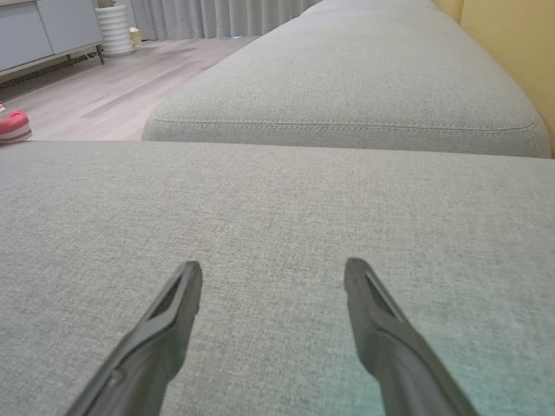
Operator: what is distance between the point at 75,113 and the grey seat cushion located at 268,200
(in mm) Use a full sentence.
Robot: The 3D distance between the point at 75,113 and the grey seat cushion located at 268,200 comes to 1901 millimeters.
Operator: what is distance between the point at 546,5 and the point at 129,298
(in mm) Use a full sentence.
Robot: The 3D distance between the point at 546,5 and the point at 129,298 comes to 691 millimeters.
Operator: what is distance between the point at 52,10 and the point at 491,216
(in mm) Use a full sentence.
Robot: The 3D distance between the point at 52,10 and the point at 491,216 comes to 2967 millimeters.
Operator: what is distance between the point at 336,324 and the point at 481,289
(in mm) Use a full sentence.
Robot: The 3D distance between the point at 336,324 and the point at 481,289 comes to 59 millimeters.
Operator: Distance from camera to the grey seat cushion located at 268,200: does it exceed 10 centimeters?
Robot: Yes.
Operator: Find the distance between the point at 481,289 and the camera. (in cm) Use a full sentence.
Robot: From the lens, the point at 481,289 is about 13.4 centimeters away.
